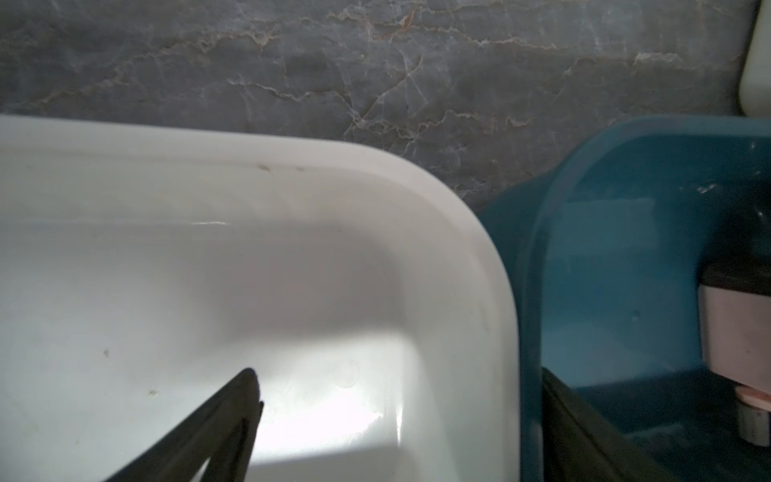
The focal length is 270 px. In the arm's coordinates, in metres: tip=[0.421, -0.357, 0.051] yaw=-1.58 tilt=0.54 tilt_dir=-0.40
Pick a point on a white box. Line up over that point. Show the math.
White box: at (459, 217)
Spot straight below the gripper: (373, 349)
Gap right in the picture ~ 0.013 m
Gap up in the picture ~ 0.054 m
Picture right, in the arm's axes = (cos(yaw), sin(yaw)) = (cos(-1.58), sin(-1.58)) = (-0.009, -1.000)
Picture up, in the arm's axes = (-sin(yaw), cos(yaw)) = (1.000, -0.009)
Move = gap right * picture right + gap up * picture up = 0.013 * (-0.009, -1.000) + 0.054 * (1.000, -0.009) = (0.054, -0.013) m
Goal = tip + move = (0.421, -0.357) + (0.054, -0.013) = (0.475, -0.370) m
Length of the move = sqrt(0.054**2 + (-0.013)**2) = 0.056 m
Lined up already (within 0.02 m)? 0.056 >= 0.02, so no
